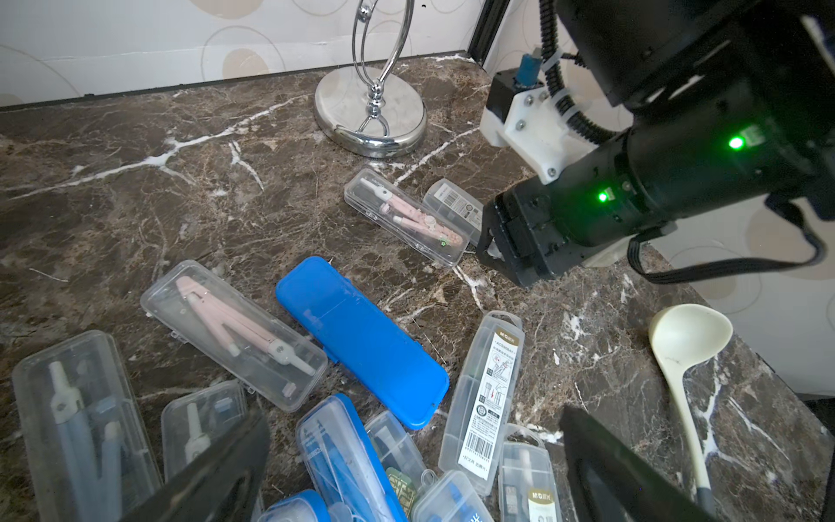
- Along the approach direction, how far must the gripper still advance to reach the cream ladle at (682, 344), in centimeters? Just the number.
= 18.0
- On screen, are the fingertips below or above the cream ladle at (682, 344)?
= below
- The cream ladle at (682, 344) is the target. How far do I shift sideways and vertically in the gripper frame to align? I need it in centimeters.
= 29.0 right, 12.9 down
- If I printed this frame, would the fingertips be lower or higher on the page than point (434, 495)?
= higher
